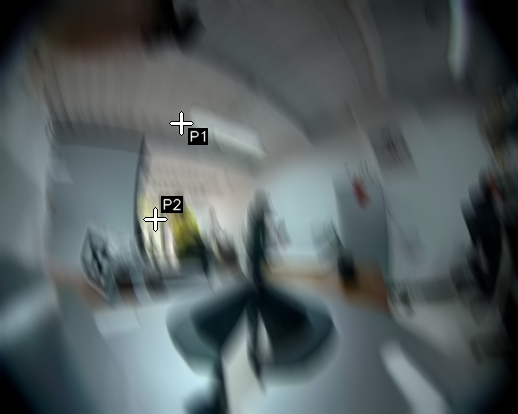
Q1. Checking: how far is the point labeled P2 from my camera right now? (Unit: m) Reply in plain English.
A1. Looks like 4.13m.

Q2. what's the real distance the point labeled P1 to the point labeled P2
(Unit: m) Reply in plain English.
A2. My estimate is 3.99m.

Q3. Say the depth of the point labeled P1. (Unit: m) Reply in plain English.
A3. Looks like 1.76m.

